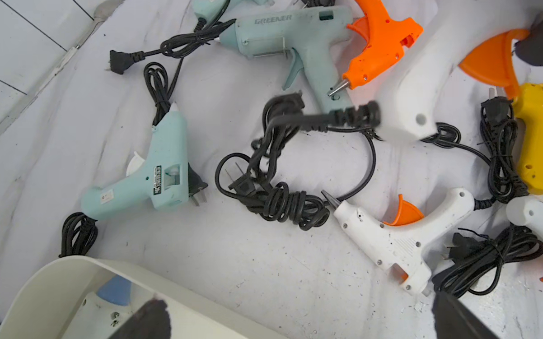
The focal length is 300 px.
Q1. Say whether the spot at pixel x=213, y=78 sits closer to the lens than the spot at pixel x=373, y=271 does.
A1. No.

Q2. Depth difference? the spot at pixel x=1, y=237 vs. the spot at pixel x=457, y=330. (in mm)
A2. Relative to the camera, the spot at pixel x=1, y=237 is deeper than the spot at pixel x=457, y=330 by 289 mm.

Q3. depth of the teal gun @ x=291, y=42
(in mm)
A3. The camera is separated from the teal gun @ x=291, y=42 by 329 mm.

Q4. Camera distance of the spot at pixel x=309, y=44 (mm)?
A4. The spot at pixel x=309, y=44 appears at a camera distance of 327 mm.

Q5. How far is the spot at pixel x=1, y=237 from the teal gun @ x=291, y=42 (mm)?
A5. The distance separating the spot at pixel x=1, y=237 and the teal gun @ x=291, y=42 is roughly 382 mm.

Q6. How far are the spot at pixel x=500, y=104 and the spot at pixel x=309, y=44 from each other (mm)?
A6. The actual distance between the spot at pixel x=500, y=104 and the spot at pixel x=309, y=44 is close to 206 mm.

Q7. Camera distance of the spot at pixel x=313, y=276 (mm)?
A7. From the viewpoint of this photo, the spot at pixel x=313, y=276 is 310 mm away.

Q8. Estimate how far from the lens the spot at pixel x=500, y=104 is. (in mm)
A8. The spot at pixel x=500, y=104 lies at roughly 288 mm from the camera.

